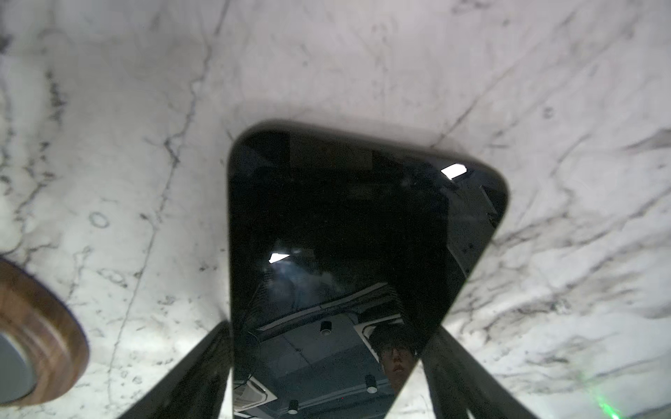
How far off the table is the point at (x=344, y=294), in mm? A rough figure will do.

Its height is 0 millimetres.

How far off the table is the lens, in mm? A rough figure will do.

The camera is at 61 millimetres.

